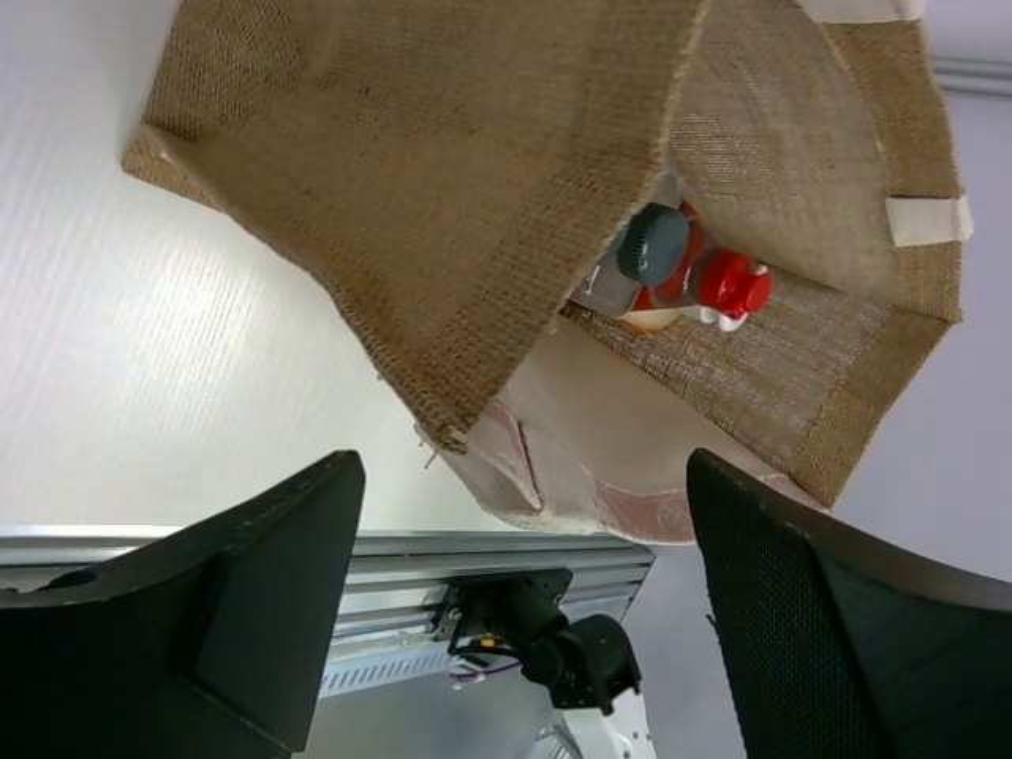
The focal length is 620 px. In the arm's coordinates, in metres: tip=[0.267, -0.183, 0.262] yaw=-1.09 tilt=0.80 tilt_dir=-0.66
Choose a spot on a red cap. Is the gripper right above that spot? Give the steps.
Red cap: pixel (732, 288)
Spot straight below the gripper: (182, 223)
Gap right in the picture: about 0.186 m
Gap up in the picture: about -0.030 m
Picture right, in the arm's axes = (cos(yaw), sin(yaw)) = (cos(-1.09), sin(-1.09)) = (0.462, -0.887)
Picture up, in the arm's axes = (-sin(yaw), cos(yaw)) = (0.887, 0.462)
Move = gap right * picture right + gap up * picture up = 0.186 * (0.462, -0.887) + (-0.030) * (0.887, 0.462) = (0.059, -0.179) m
Goal = tip + move = (0.267, -0.183) + (0.059, -0.179) = (0.326, -0.362) m
Length of the move = sqrt(0.059^2 + (-0.179)^2) = 0.188 m
Lined up (within 0.02 m)? 0.188 >= 0.02, so no
